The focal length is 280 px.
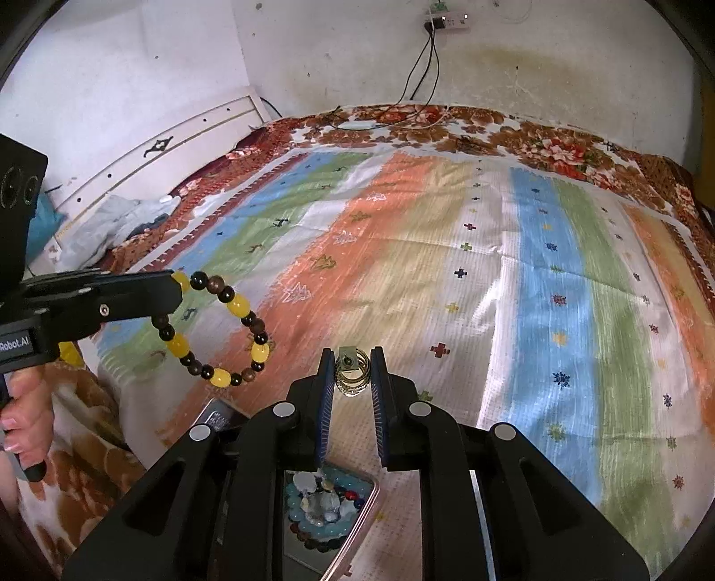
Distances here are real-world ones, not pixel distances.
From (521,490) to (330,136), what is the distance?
105.6cm

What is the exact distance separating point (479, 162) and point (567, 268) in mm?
422

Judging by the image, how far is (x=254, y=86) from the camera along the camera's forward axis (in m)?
1.057

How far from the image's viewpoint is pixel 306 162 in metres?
0.750

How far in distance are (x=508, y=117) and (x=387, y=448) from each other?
108.2 centimetres

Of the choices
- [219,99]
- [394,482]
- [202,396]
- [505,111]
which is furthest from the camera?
[219,99]

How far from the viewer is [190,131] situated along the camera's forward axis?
2.794ft

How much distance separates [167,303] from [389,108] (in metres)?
1.129

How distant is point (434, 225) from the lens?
42.5 centimetres

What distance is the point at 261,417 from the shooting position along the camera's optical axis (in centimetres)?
7.2

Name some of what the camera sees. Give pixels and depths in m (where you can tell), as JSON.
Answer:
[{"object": "bracelet", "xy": [223, 330]}, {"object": "striped cloth", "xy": [469, 277], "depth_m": 0.332}, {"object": "open metal tray", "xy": [357, 527]}, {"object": "square tag", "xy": [348, 355], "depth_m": 0.123}]

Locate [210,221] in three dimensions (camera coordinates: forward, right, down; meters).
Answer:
(0.575, -0.348, -0.171)

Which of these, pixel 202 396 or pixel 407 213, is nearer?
pixel 202 396

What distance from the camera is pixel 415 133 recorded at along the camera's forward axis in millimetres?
793

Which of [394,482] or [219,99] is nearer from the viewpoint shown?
[394,482]

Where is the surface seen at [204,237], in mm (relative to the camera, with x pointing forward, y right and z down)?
(524, -331, -121)

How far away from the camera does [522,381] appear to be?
22.5 cm

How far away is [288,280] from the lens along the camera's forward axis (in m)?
0.377
